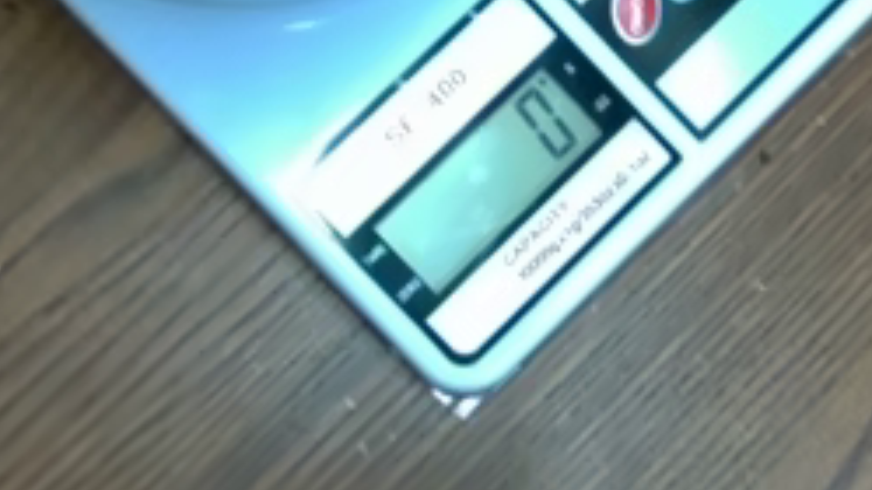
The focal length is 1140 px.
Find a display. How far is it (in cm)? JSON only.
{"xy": [537, 134], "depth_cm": 25.0}
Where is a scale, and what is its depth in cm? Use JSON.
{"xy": [474, 61], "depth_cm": 24.9}
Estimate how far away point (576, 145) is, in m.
0.250
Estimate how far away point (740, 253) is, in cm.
26.5
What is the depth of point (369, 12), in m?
0.249
